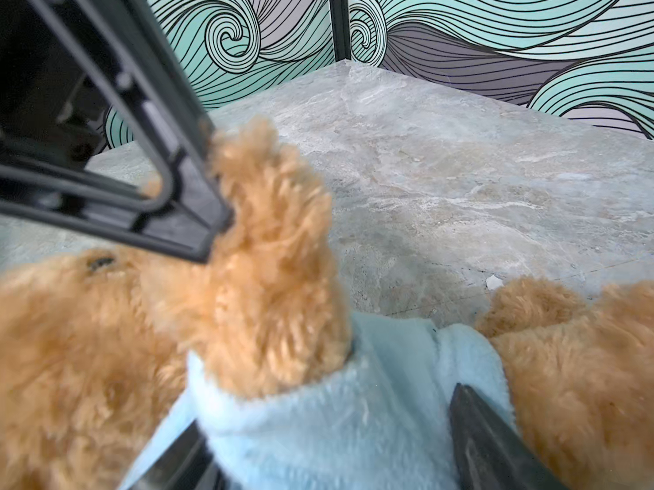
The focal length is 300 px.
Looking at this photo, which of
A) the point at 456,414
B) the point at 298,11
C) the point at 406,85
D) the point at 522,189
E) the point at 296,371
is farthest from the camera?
the point at 298,11

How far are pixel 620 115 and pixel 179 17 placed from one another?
702 millimetres

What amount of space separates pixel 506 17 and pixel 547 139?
213 millimetres

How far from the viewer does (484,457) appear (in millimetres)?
72

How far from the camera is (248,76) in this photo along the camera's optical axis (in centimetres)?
63.2

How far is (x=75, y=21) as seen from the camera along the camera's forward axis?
2.11 inches

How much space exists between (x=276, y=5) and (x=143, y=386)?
27.88 inches

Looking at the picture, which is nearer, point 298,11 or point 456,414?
point 456,414

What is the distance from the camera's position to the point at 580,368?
10.2cm

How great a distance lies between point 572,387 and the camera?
9.8 centimetres

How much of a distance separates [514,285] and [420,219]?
0.440 ft

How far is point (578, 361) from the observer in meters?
0.10

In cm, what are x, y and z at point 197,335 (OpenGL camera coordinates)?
(-2.6, -1.7, -6.3)

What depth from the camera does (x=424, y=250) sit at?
10.87 inches

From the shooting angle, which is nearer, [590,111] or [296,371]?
[296,371]

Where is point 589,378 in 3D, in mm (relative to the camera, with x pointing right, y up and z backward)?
(90, -43, -99)

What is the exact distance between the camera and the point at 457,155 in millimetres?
372

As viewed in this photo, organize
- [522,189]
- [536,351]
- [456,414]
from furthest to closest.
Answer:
1. [522,189]
2. [536,351]
3. [456,414]

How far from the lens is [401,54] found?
2.001 ft

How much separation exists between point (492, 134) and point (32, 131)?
0.45 metres

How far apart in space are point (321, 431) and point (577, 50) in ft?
1.83

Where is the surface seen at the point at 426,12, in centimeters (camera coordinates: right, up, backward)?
(18.5, 40.4, -52.7)

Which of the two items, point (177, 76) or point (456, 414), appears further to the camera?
point (456, 414)
